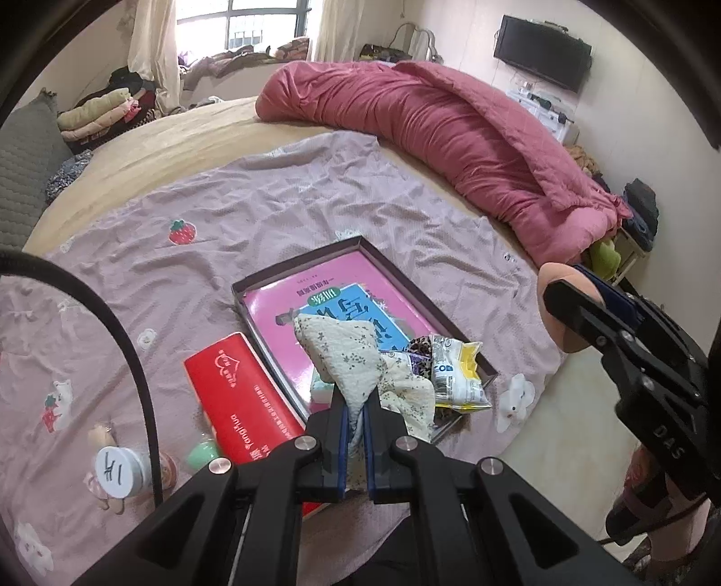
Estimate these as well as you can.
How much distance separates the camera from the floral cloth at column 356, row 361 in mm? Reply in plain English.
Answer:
From the look of it, the floral cloth at column 356, row 361 is 111 mm from the camera.
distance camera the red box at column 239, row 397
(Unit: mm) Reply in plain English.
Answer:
The red box at column 239, row 397 lies at roughly 217 mm from the camera.
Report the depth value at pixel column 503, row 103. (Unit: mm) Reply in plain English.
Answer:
The range from the camera to pixel column 503, row 103 is 480 mm.
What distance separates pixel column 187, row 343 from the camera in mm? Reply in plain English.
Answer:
In this image, the depth of pixel column 187, row 343 is roughly 326 mm.
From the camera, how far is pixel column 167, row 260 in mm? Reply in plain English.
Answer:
Relative to the camera, pixel column 167, row 260 sits at a depth of 394 mm.
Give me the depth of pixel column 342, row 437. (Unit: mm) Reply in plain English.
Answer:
The range from the camera to pixel column 342, row 437 is 84 mm.
